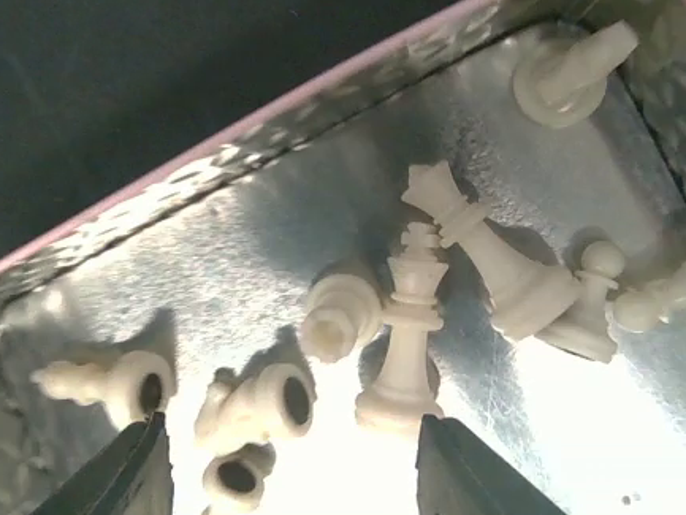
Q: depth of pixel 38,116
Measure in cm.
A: 15.7 centimeters from the camera.
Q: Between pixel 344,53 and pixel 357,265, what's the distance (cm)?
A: My estimate is 5.0 centimeters.
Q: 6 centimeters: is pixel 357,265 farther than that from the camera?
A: Yes
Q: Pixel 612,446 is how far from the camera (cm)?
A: Close to 14.5 centimeters.
